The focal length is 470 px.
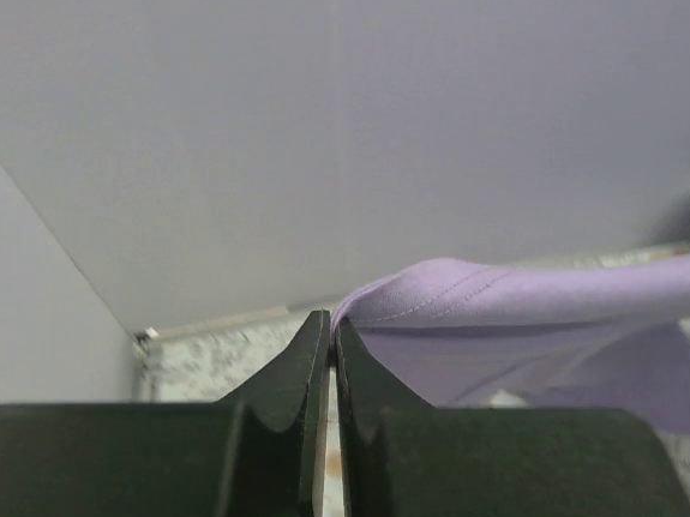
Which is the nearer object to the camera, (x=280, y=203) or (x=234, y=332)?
(x=280, y=203)

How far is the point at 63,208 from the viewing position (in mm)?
566

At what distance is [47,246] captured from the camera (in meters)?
0.563

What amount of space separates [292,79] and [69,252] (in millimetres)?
377

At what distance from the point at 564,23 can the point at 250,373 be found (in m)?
0.613

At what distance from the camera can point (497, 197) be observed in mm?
710

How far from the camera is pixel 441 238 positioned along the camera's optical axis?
2.459 ft

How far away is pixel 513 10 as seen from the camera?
0.510 metres

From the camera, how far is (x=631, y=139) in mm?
679

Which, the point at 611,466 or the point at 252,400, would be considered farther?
the point at 252,400

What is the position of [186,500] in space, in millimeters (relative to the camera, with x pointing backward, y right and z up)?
(-29, -10, -15)

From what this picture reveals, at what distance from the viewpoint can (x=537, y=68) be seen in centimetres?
56.6

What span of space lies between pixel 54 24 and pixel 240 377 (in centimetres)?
49.7

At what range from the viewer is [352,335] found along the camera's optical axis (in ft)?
0.395

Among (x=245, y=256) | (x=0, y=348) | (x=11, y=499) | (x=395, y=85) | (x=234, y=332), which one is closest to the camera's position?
(x=11, y=499)

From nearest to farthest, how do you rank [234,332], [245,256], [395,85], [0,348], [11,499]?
1. [11,499]
2. [0,348]
3. [395,85]
4. [245,256]
5. [234,332]

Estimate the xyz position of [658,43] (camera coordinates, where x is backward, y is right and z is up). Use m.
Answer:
(-0.575, 0.377, 0.258)

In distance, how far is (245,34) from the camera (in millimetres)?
474

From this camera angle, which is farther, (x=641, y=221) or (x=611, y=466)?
(x=641, y=221)

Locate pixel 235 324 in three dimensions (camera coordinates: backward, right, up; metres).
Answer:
(-0.773, -0.181, -0.109)

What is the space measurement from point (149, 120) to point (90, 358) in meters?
0.328

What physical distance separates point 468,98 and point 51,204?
0.523m

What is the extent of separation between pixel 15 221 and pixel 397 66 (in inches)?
18.07
